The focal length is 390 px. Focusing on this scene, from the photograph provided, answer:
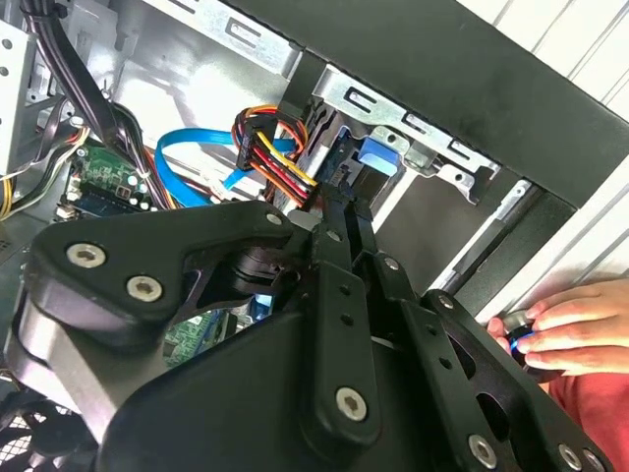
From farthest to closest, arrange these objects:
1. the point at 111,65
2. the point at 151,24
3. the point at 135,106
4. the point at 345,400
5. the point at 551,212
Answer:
the point at 135,106
the point at 151,24
the point at 111,65
the point at 551,212
the point at 345,400

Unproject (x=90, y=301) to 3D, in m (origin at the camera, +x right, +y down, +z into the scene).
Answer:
(-0.036, 0.011, 0.063)

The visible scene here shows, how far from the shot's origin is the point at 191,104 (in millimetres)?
307

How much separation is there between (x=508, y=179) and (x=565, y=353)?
0.973 feet

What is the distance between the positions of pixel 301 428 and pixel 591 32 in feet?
1.189

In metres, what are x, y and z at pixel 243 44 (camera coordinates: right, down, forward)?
(-0.024, -0.066, 0.134)

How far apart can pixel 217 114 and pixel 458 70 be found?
0.221 metres

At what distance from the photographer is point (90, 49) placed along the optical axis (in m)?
0.231

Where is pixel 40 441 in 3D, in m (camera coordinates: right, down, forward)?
(-0.231, 0.176, 0.328)

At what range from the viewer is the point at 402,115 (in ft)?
0.483

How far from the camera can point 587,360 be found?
1.188 ft

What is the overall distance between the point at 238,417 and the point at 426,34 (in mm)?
128

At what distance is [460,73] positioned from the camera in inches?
5.35

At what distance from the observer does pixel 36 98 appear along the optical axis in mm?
227

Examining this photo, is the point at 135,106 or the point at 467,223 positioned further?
the point at 135,106

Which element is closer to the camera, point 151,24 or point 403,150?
point 403,150

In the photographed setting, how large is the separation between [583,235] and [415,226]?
0.723 feet

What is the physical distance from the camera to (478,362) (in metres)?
0.102

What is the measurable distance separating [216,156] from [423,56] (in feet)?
0.751

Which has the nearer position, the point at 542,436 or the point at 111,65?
the point at 542,436

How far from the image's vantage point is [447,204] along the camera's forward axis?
0.785ft

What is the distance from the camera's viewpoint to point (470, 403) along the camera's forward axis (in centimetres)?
7.5

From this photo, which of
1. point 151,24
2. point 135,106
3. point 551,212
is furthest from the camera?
point 135,106
